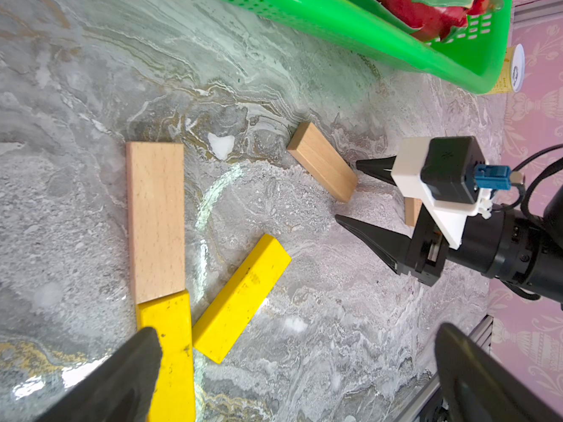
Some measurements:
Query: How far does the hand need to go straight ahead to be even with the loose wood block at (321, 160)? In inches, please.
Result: 7.0in
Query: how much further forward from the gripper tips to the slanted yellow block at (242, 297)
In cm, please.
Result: 9.2cm
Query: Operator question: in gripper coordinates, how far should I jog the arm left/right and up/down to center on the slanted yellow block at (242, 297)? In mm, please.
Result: left: 42mm, down: 86mm
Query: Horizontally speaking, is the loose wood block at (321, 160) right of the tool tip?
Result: yes
